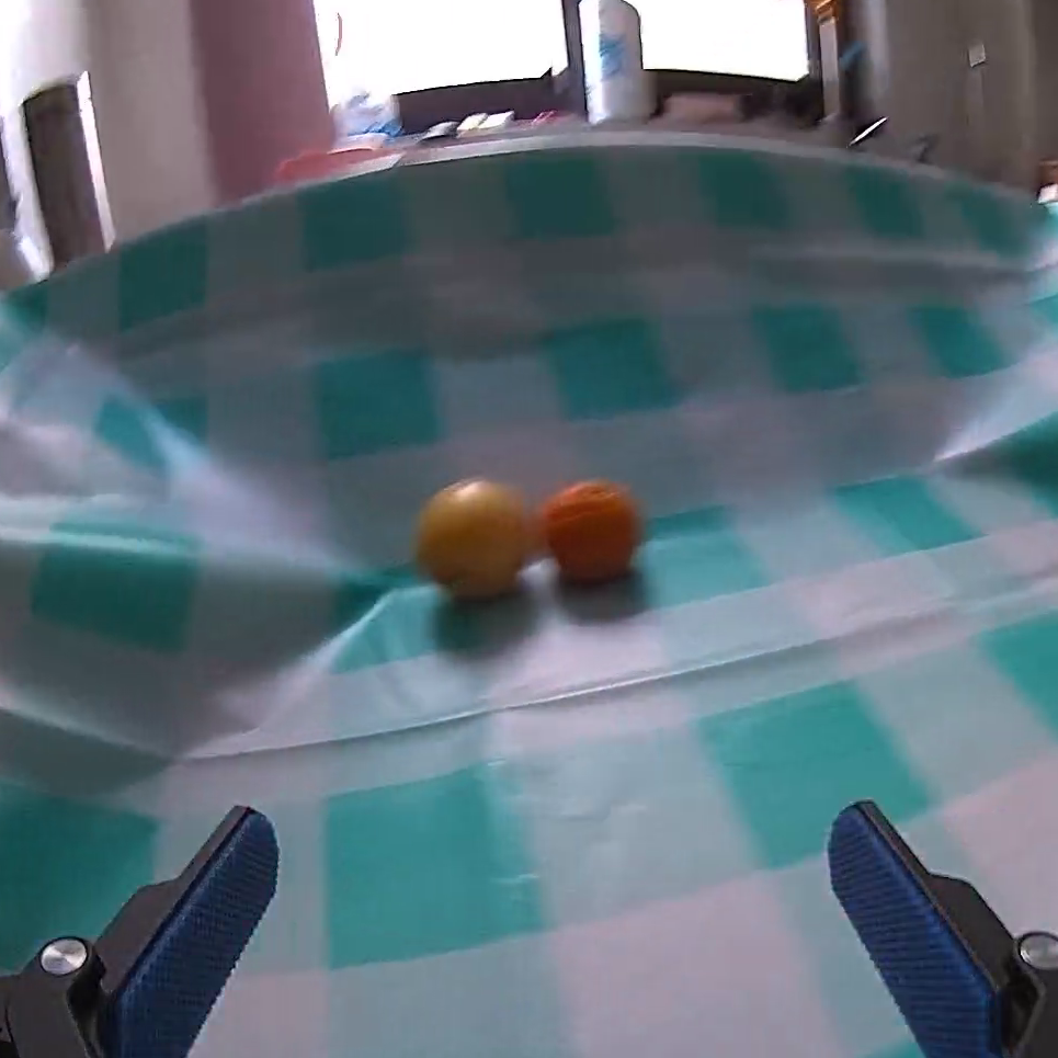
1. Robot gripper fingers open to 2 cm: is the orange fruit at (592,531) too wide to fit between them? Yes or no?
Yes.
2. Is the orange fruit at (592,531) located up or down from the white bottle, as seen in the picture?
down
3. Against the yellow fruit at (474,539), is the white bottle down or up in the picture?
up
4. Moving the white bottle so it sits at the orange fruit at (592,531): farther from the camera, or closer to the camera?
closer
